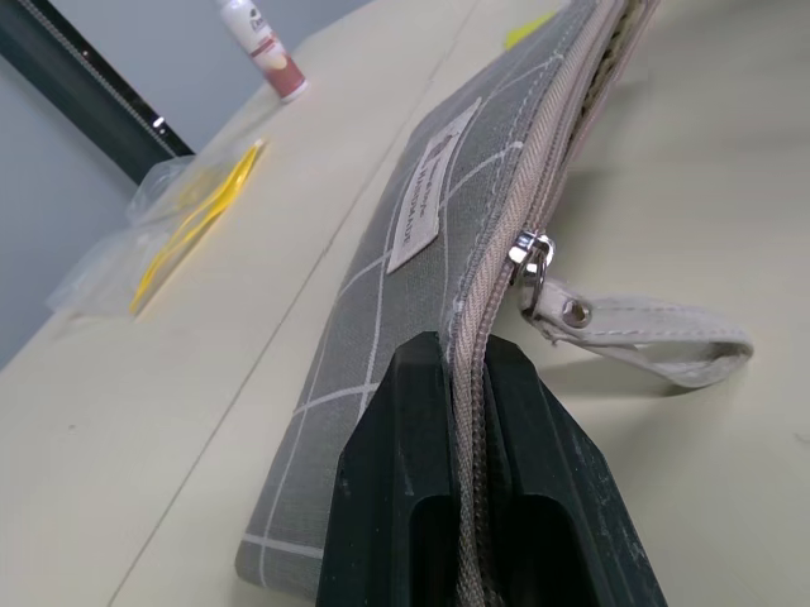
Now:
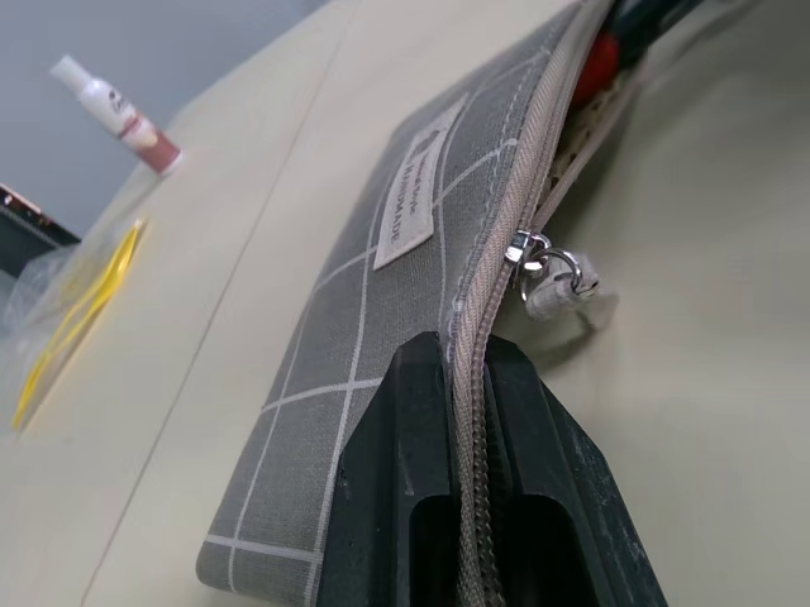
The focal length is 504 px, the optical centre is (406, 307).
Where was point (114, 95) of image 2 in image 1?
[255, 13]
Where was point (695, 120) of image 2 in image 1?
out of view
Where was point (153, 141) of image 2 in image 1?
[283, 64]
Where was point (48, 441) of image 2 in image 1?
[160, 329]
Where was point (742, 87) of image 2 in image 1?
out of view
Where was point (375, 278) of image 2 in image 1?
moved
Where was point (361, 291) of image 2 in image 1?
moved
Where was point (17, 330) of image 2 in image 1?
[137, 225]
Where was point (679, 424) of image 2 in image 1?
out of view
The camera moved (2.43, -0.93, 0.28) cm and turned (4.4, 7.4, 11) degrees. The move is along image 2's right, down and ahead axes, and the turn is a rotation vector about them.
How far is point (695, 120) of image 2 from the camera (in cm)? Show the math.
Match in image 1: out of view, so can't triangulate
Depth: about 15.5 cm
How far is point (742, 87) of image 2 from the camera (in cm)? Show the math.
Match in image 1: out of view, so can't triangulate
Depth: about 15.3 cm
